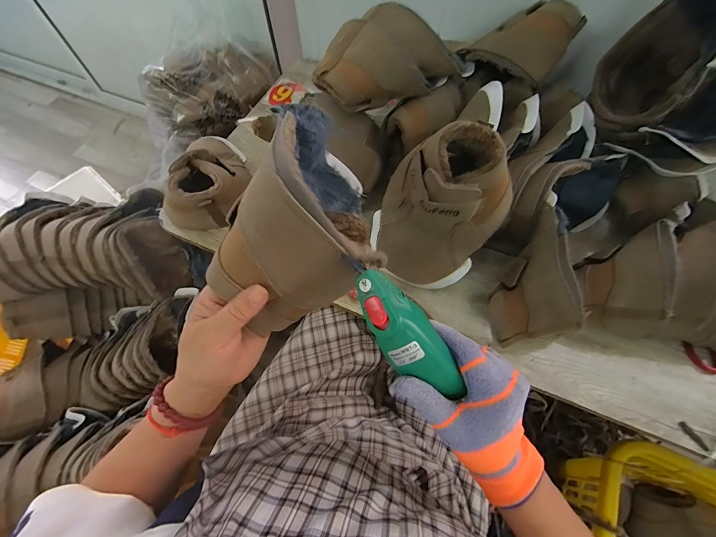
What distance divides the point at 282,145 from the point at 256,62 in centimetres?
82.3

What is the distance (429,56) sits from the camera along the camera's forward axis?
505 mm

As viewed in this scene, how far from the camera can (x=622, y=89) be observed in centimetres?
57.4

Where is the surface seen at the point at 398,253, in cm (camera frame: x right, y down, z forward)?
(6.7, -2.6, 52.8)

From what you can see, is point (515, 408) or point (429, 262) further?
point (429, 262)

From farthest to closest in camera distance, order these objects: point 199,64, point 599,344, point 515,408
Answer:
point 199,64
point 599,344
point 515,408

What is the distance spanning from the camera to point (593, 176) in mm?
583

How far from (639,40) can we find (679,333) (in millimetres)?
471

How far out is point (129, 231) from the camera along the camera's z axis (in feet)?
2.039

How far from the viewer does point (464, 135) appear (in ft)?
1.272

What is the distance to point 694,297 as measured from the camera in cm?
41.7

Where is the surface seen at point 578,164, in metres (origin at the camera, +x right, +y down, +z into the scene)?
(0.334, -0.158, 0.483)

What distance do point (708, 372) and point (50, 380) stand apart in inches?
48.37

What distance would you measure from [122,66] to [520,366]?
199.8 centimetres

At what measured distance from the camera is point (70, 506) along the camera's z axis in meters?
0.237

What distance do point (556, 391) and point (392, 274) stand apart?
0.987 feet

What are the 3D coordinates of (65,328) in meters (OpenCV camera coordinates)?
(-0.709, 0.147, 0.773)

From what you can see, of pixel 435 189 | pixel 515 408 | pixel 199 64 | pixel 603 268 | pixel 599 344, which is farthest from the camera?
pixel 199 64

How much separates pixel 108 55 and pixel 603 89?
1.926 meters

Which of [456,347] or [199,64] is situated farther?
[199,64]

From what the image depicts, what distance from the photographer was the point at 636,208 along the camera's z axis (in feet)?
1.851

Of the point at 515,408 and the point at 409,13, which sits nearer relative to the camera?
the point at 515,408

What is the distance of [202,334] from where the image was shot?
0.245m
